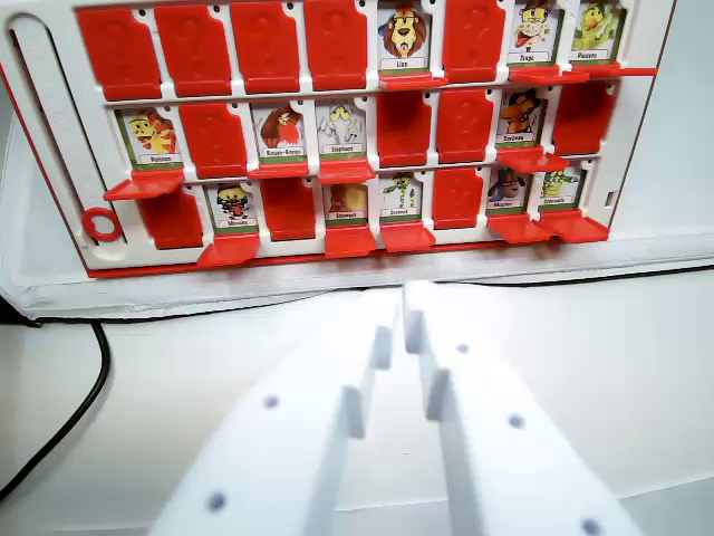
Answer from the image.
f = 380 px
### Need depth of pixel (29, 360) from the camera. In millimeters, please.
220 millimeters

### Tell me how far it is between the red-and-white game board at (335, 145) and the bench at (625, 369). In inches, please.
8.3 inches

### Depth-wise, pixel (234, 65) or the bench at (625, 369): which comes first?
pixel (234, 65)

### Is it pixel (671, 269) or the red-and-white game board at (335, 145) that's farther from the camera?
pixel (671, 269)

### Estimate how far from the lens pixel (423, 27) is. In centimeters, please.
17.9 centimeters

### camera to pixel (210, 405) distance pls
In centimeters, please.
21.2 centimeters

